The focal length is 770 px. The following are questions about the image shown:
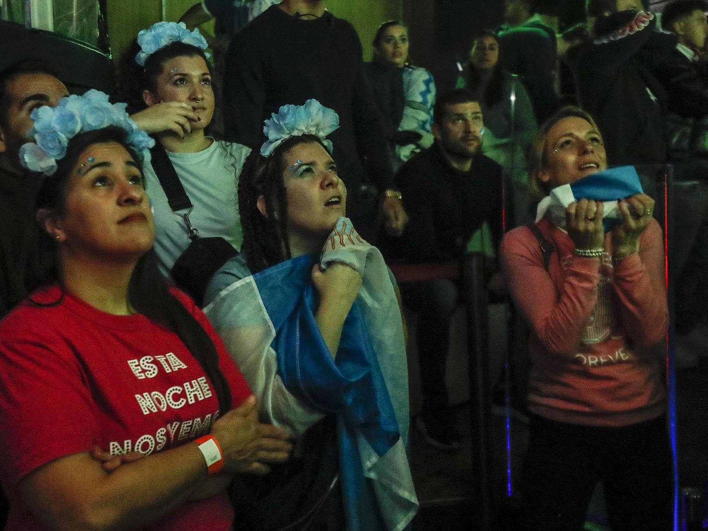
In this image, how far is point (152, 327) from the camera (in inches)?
47.8

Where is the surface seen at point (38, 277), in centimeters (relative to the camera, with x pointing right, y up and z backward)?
(-50, -2, -122)

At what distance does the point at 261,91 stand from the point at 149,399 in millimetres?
1027

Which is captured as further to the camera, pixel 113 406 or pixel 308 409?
pixel 308 409

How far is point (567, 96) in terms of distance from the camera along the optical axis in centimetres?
268

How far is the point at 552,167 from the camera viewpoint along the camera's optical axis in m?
1.83

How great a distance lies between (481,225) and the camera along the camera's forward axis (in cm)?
258

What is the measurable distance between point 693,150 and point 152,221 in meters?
1.95

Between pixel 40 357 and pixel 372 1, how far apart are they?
1572 mm

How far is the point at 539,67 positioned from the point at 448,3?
0.44 metres

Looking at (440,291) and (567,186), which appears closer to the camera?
(567,186)

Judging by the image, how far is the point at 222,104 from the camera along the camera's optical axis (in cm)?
196

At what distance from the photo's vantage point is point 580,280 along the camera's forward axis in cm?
163

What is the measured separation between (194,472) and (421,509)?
96 centimetres

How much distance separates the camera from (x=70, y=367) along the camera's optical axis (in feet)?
3.48

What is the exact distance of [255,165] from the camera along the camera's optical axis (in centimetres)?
158

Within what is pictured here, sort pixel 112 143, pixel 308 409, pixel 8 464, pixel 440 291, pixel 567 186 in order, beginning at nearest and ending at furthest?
pixel 8 464, pixel 112 143, pixel 308 409, pixel 567 186, pixel 440 291

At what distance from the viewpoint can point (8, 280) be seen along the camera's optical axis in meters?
1.36

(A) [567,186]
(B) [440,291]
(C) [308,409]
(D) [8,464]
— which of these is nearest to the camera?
(D) [8,464]

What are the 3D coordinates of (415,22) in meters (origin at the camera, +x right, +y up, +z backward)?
(0.20, 0.78, -2.46)

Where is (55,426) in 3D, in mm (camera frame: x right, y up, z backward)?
(-392, -211, -1010)

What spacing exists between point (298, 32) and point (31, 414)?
1.28 metres
